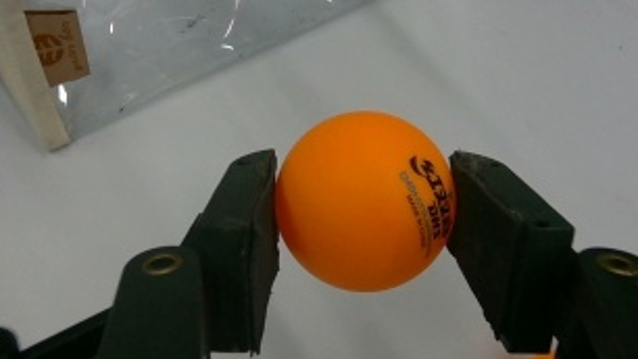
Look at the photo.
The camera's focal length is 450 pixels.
If the gripper traveled in a straight line from the camera to each object, which trip would be shorter, the orange ping-pong ball or the small tag at <55, 44>?
the orange ping-pong ball

If the camera were focused on the orange ping-pong ball, would switching to the small tag at <55, 44> mean focusing farther away?
yes

Does nudging the orange ping-pong ball on its right side, as the camera sees it, move it farther or closer, relative to the small tag at <55, 44>?
closer

Which way, left or right in the image, would the small tag at <55, 44> be shoved if the orange ping-pong ball were pushed straight into it?
left

In top-left-origin pixel coordinates, is the y of the small tag at <55, 44> minus the y of the orange ping-pong ball negative or positive?
negative

